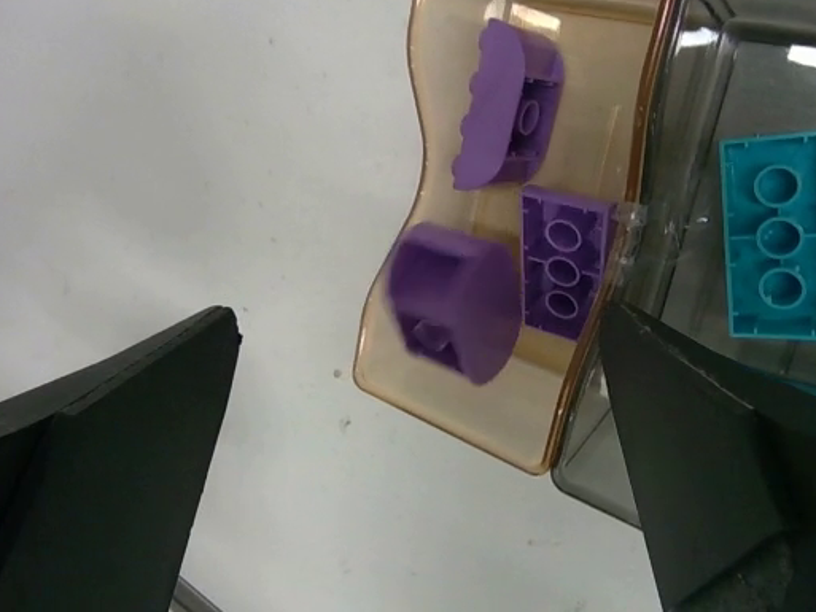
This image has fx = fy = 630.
**Question:** how far forward must the claw go to be level with the purple lego @ <516, 86>
No need to be exact.
**Answer:** Roughly 10cm.

**Question:** Project the fingertip-to-amber bin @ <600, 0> vector onto the approach axis: how long is it? No need to be exact.
**Answer:** Something like 13cm.

**Question:** Is the gripper to the left of the purple lego @ <516, 86> in the image? Answer yes or no.
**Answer:** yes

**Question:** The amber bin, relative to the gripper: left side or right side?
**Answer:** Right, no doubt.

